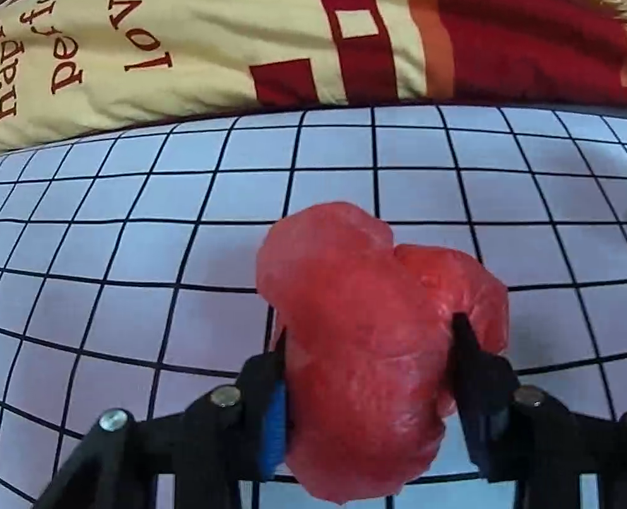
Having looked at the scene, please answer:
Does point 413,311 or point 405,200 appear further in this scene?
point 405,200

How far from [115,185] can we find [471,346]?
0.718 feet

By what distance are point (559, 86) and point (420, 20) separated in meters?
0.119

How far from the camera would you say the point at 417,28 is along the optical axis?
0.221 metres

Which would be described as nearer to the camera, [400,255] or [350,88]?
[400,255]

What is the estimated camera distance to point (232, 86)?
0.837 ft

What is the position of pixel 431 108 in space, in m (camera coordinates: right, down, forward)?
(0.077, -0.097, 0.235)

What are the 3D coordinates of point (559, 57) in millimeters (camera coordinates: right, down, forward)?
(179, -147, 216)

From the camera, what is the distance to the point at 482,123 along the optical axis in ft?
0.728

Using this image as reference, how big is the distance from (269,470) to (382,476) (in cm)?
3.1

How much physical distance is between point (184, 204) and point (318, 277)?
135 mm

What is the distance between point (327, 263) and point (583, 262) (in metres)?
0.138

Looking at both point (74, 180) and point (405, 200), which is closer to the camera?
point (405, 200)

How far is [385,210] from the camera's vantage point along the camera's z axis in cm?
18.4

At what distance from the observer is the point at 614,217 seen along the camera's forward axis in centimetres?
16.4

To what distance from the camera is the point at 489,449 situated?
64 millimetres

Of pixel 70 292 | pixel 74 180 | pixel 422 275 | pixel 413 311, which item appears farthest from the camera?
pixel 74 180

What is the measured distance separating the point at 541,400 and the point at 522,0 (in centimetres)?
27.4

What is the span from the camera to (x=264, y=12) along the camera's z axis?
0.223m

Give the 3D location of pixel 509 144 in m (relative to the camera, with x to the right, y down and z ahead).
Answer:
(0.119, -0.067, 0.207)

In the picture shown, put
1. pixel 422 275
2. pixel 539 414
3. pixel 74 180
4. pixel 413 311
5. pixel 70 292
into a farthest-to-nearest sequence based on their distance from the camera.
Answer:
pixel 74 180
pixel 70 292
pixel 422 275
pixel 413 311
pixel 539 414

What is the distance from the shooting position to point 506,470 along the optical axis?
0.061 metres

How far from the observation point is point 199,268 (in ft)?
0.574
